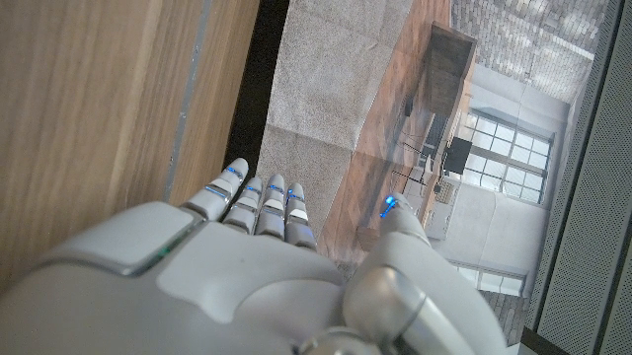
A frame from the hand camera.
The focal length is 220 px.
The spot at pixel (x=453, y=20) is 411 mm above the table.
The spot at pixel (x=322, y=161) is 197 mm above the table.
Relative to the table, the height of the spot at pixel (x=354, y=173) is 274 mm.
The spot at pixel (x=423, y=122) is 404 mm above the table.
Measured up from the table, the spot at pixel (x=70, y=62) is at 0 mm.
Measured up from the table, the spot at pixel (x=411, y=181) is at 412 mm.
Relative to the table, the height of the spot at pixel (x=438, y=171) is 475 mm.
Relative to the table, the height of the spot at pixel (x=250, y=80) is 16 mm.
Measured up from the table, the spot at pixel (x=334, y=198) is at 244 mm.
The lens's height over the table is 99 mm.
